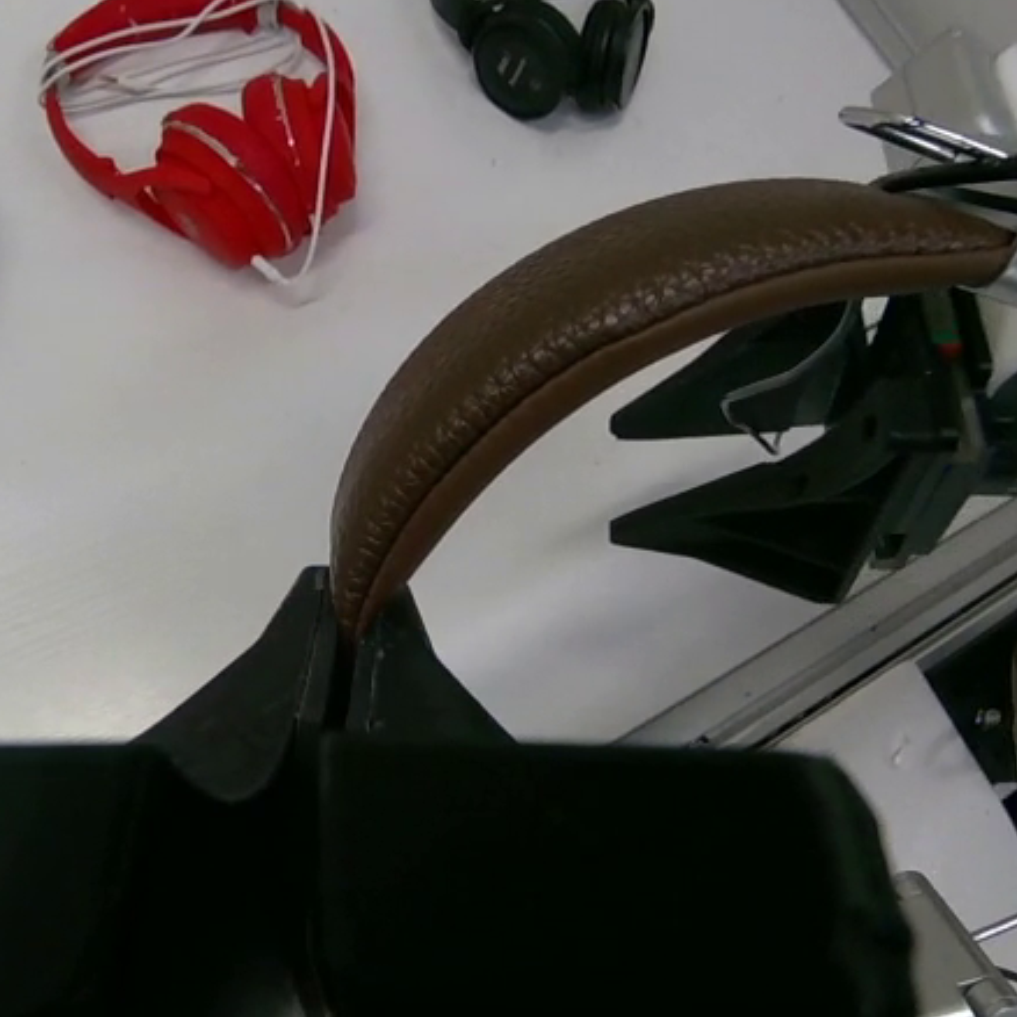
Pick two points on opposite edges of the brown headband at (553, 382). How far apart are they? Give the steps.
True span ≈ 7.6 cm
Edge pixels: (335, 505), (890, 195)
Span in pixels = sqrt((890 - 335)^2 + (505 - 195)^2) = 636 px
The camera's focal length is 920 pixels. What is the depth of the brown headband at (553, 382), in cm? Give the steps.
Distance = focal length * true span / span in pixels = 920 * 7.6 / 636 = 11.0 cm
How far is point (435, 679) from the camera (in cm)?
9.8
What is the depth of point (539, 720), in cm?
47.0
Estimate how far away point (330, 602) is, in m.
0.125
